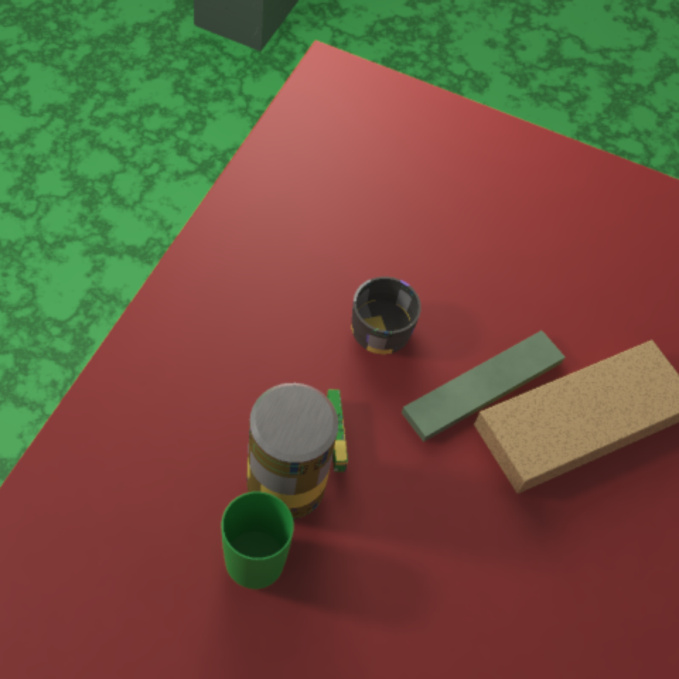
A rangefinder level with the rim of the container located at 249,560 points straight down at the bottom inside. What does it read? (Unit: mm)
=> 73
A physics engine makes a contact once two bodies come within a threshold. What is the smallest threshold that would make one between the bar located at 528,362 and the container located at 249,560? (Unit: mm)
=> 157
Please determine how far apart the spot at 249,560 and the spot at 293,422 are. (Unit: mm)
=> 107
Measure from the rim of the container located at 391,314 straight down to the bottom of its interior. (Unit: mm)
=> 33
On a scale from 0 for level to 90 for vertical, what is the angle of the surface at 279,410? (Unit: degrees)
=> 0
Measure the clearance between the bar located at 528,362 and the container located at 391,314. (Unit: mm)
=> 52
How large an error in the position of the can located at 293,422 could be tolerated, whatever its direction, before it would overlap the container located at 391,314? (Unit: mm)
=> 118
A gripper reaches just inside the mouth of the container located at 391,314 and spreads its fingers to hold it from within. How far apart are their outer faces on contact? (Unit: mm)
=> 56
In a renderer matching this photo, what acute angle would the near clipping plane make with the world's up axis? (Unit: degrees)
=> 58
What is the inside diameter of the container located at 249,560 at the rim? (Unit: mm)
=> 51
